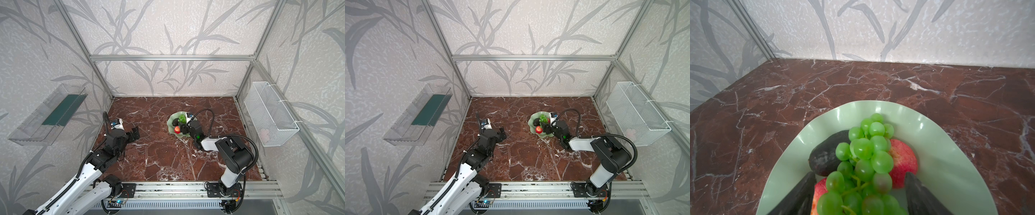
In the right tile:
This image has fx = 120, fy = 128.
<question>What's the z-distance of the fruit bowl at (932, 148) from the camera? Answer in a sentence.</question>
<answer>Seen from the camera, the fruit bowl at (932, 148) lies at a depth of 0.148 m.</answer>
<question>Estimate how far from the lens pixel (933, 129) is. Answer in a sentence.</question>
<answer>Pixel (933, 129) lies at roughly 0.154 m from the camera.</answer>
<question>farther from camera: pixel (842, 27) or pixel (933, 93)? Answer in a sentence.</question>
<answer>Of pixel (842, 27) and pixel (933, 93), the camera is farther from pixel (842, 27).</answer>
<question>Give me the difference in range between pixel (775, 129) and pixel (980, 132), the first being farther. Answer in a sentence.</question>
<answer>Pixel (775, 129) is farther from the camera than pixel (980, 132) by 0.087 m.</answer>
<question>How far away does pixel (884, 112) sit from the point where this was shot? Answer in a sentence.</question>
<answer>The distance between the lens and pixel (884, 112) is 0.190 m.</answer>
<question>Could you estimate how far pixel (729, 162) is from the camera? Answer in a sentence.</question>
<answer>Seen from the camera, pixel (729, 162) lies at a depth of 0.249 m.</answer>
